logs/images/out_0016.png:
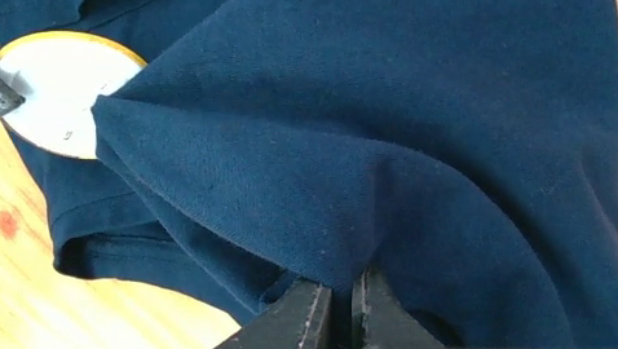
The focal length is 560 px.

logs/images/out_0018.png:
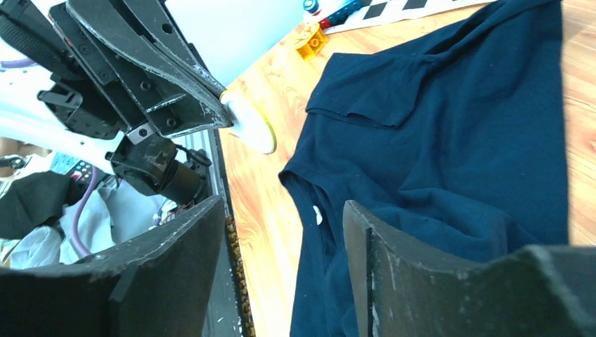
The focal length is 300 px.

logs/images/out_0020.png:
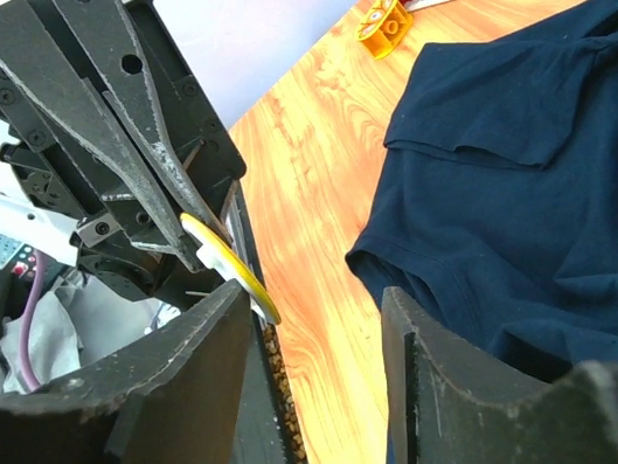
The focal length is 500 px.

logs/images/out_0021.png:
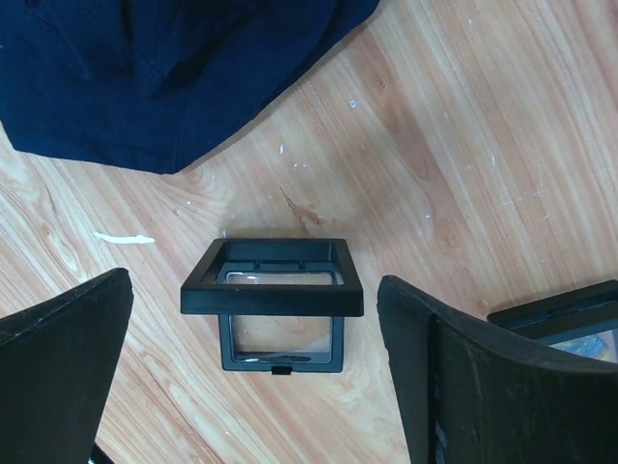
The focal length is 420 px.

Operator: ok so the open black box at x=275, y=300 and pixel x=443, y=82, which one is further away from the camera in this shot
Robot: pixel x=443, y=82
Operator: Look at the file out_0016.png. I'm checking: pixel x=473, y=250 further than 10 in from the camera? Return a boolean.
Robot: False
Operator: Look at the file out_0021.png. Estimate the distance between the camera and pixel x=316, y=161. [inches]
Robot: Looks like 8.2 in.
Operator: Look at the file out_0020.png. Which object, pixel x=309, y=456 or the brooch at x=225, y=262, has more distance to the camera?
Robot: Probably pixel x=309, y=456.
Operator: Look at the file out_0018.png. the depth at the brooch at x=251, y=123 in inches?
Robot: The depth is 6.3 in.
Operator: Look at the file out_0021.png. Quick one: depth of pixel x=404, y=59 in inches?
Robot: The depth is 7.6 in.
